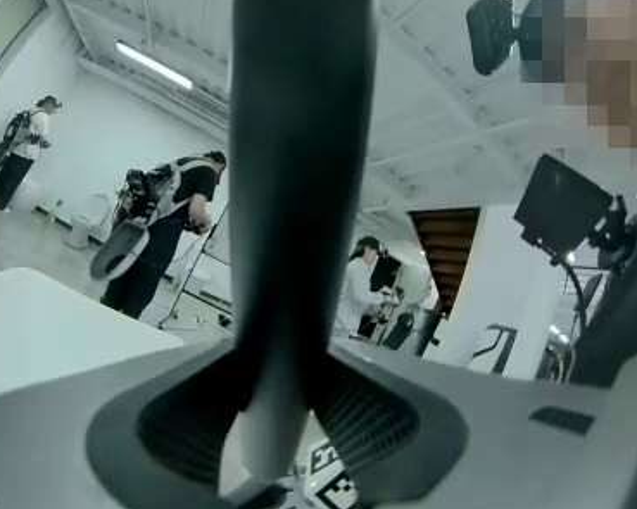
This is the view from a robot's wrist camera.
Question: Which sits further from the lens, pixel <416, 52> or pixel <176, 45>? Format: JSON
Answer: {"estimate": "pixel <176, 45>"}

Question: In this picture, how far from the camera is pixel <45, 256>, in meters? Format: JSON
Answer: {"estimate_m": 2.01}

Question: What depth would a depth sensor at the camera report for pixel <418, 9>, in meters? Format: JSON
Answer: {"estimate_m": 1.20}

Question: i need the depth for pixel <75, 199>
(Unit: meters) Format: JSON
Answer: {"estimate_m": 2.79}

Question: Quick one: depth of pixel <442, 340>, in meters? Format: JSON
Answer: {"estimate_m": 2.72}

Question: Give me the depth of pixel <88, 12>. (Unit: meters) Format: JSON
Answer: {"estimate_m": 1.45}

